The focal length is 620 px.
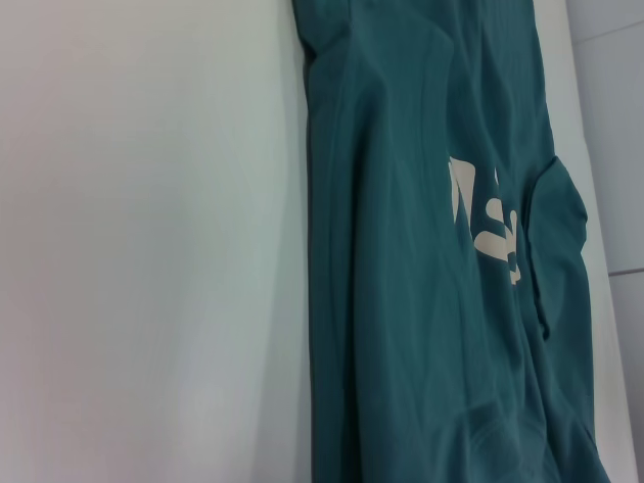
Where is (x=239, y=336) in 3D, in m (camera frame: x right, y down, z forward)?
(-0.022, 0.025, 0.165)

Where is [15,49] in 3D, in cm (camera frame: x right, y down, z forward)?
(-6.0, -3.8, 12.2)

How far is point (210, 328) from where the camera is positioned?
15.6cm

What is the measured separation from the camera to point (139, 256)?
0.460 feet

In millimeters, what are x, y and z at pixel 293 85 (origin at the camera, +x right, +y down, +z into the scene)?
(-10, -54, 215)

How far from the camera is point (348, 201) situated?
21.2 cm

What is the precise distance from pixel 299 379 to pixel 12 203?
0.323ft

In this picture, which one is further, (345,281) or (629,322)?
(629,322)

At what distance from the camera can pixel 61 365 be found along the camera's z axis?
0.118 m

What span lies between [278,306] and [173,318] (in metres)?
0.043

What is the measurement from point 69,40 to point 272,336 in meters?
0.092

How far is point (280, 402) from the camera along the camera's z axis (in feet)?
0.576

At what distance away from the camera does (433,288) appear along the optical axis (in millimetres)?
279

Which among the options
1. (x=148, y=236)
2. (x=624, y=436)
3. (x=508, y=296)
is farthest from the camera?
(x=624, y=436)

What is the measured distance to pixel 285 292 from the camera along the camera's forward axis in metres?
0.187

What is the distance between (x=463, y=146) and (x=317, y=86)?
0.159 m

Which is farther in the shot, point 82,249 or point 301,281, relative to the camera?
point 301,281

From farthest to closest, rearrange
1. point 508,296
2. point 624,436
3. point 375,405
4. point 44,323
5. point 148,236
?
point 624,436
point 508,296
point 375,405
point 148,236
point 44,323

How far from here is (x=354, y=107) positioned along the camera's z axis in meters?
0.223

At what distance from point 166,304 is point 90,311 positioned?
21 mm

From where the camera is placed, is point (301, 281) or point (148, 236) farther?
point (301, 281)

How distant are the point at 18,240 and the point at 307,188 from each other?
0.356 feet

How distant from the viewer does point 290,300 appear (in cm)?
18.9
